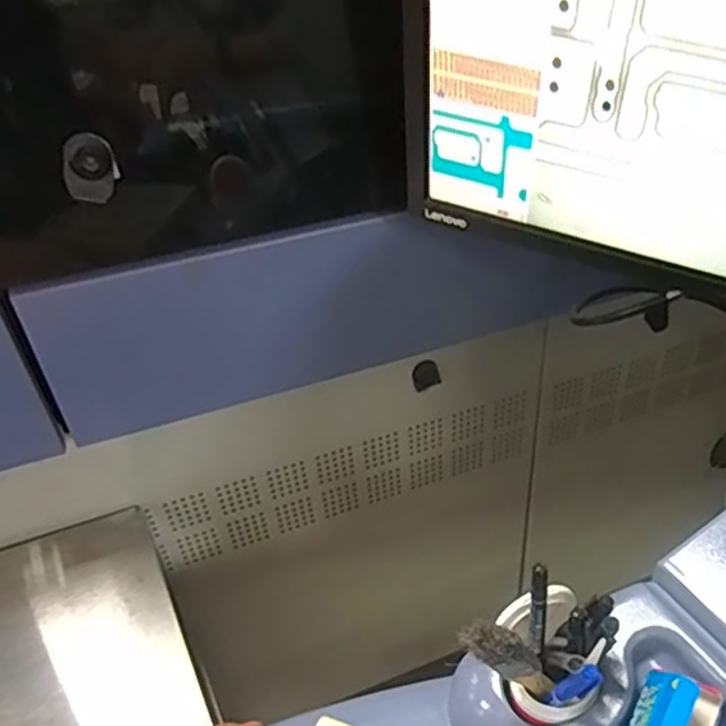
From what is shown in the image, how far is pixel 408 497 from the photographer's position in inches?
37.55

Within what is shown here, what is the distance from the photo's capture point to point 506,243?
72.5 cm

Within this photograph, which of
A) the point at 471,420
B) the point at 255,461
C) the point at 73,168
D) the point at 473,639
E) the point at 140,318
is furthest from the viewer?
the point at 471,420

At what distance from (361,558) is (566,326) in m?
0.394

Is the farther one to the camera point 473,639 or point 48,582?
point 48,582

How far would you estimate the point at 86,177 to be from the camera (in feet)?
1.871

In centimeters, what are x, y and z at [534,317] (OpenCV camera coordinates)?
(18.3, -4.4, 79.5)

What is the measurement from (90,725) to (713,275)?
23.65 inches

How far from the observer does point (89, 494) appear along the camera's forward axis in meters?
0.779

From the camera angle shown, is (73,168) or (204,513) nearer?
(73,168)

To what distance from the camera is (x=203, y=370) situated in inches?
27.68

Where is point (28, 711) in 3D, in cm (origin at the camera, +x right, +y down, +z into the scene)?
(-27.8, 29.1, 60.3)

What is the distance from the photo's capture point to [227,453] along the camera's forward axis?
82.1cm

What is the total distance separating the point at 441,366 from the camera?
2.819 ft

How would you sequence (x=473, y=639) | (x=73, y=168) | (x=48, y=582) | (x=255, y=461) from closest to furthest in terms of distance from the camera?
(x=473, y=639) < (x=73, y=168) < (x=48, y=582) < (x=255, y=461)

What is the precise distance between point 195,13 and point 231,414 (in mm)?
876

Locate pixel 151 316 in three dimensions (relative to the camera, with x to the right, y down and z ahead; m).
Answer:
(-0.173, -0.033, 0.652)

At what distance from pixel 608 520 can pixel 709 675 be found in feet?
2.444

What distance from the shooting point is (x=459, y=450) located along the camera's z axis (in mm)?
949

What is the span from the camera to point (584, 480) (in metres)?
1.075

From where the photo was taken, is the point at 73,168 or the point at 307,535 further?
the point at 307,535

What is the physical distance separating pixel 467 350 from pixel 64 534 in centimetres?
47.8

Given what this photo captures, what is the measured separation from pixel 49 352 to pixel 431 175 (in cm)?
33.8
